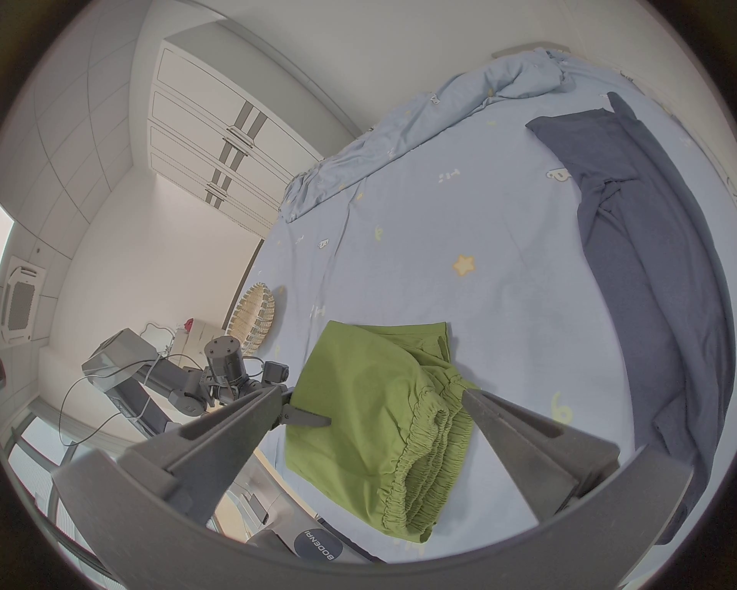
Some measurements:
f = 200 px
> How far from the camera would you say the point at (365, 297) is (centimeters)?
Approx. 38.3cm
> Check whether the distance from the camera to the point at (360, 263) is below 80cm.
Yes
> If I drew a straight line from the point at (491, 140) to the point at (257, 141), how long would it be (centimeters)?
Approx. 147.0cm
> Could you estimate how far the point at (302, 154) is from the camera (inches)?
Approx. 45.5in
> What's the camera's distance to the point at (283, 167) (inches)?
Approx. 50.4in
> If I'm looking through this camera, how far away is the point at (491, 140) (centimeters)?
Approx. 33.5cm
